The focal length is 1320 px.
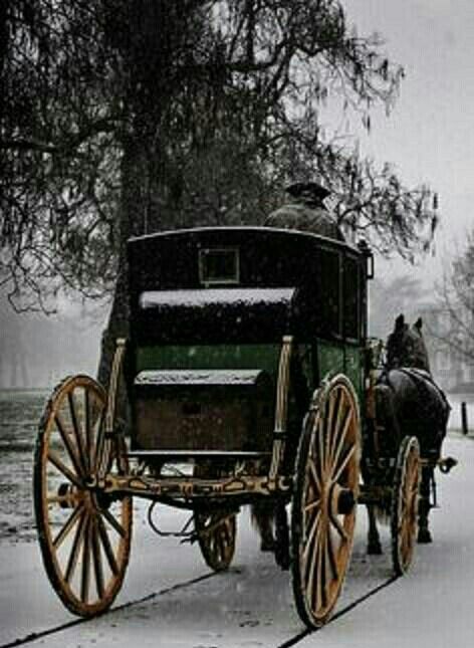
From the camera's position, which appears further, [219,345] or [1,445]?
[1,445]

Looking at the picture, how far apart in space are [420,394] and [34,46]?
4549 mm

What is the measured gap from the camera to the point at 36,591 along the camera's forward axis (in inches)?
334

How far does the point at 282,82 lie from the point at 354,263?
14650mm

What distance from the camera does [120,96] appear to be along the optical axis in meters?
14.7

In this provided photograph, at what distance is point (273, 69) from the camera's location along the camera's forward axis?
2273 cm

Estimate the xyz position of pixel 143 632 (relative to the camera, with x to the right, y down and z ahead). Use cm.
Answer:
(-50, 165, 706)

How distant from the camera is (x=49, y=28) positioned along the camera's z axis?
38.9ft

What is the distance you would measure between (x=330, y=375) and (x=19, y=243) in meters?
7.47

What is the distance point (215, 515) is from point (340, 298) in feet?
6.21

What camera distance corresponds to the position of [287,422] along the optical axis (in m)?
8.06

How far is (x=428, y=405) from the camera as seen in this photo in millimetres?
11141

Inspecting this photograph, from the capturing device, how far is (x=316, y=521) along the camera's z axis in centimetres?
724

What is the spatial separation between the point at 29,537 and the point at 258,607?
4.00m

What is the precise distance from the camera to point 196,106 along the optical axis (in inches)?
671

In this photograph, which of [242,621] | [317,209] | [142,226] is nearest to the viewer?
[242,621]

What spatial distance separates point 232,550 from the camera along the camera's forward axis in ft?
31.9

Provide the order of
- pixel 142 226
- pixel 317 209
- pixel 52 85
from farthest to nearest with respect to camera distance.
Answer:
pixel 142 226, pixel 52 85, pixel 317 209

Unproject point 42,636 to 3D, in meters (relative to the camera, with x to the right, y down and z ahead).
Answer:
(-1.02, 1.64, 6.91)

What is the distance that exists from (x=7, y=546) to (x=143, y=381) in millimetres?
3480

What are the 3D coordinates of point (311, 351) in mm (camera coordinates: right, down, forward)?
(461, 167, 8109)

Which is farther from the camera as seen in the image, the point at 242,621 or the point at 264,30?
the point at 264,30

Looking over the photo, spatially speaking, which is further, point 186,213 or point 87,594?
point 186,213
